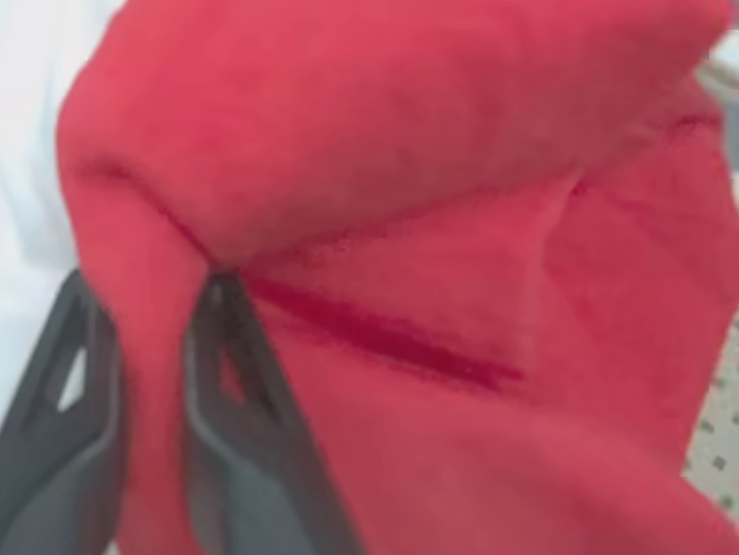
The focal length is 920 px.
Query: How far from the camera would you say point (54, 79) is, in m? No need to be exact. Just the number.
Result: 0.10
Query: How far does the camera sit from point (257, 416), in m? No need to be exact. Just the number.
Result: 0.08
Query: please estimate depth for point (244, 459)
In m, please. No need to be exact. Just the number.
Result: 0.07
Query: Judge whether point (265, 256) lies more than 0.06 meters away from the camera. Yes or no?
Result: Yes.
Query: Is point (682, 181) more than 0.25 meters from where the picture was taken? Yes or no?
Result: No.
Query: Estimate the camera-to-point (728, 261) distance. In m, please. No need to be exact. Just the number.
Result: 0.14
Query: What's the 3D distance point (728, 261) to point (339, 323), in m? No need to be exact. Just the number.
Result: 0.06
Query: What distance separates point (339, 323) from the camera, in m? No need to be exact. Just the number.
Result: 0.10
